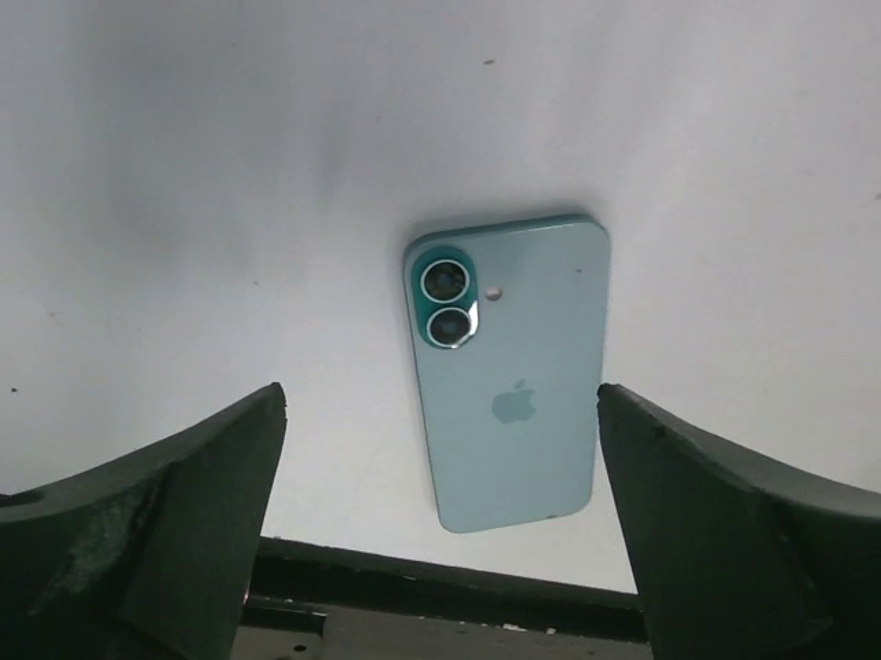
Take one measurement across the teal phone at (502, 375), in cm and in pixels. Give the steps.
Actual size ≈ 7.3 cm
Edge pixels: (419, 386), (601, 362)
Apparent size = √((601 − 419)² + (386 − 362)²) = 184 px
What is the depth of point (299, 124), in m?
0.154
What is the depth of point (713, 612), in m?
0.085
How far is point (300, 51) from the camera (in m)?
0.145
